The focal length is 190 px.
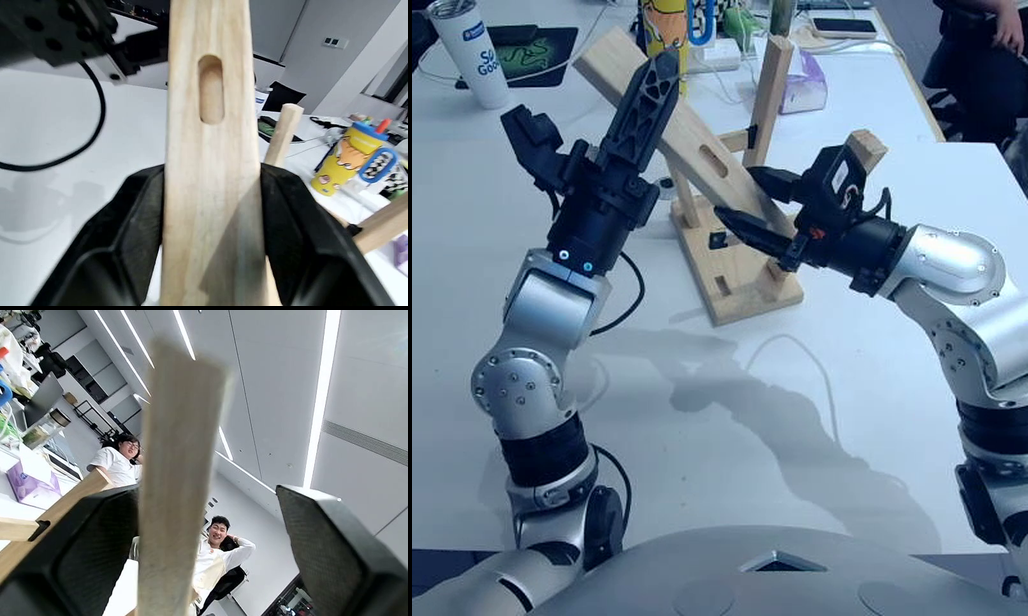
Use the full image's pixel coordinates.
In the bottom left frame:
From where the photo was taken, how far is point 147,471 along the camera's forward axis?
6.6 centimetres

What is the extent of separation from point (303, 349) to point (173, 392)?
89.25 inches

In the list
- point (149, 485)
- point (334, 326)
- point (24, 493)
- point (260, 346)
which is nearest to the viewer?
point (149, 485)

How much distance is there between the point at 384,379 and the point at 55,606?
2.14m

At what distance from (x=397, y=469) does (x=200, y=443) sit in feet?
8.59

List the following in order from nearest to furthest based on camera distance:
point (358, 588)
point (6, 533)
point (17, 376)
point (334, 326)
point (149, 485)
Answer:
point (358, 588) → point (149, 485) → point (6, 533) → point (17, 376) → point (334, 326)

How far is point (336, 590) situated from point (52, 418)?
0.86m

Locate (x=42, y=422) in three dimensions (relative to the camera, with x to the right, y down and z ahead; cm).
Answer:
(-56.0, -18.2, 65.2)

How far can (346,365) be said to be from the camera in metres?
1.61

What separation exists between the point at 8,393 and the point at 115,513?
0.56 m

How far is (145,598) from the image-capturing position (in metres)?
0.08

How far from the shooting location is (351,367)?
159.0 cm

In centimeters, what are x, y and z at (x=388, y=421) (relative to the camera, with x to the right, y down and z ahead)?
(155.7, -47.8, 165.8)

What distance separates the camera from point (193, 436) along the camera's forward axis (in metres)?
0.06

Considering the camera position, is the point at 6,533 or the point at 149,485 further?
the point at 6,533

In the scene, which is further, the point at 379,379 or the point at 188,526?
the point at 379,379

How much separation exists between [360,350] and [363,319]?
0.21 m

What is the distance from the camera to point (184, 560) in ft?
0.26

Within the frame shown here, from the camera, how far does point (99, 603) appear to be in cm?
6.2

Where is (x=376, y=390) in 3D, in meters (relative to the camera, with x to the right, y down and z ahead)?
(1.370, -0.705, 1.565)

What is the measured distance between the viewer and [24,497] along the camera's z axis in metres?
0.46

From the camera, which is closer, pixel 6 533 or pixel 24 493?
pixel 6 533

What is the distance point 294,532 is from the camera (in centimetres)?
7.9
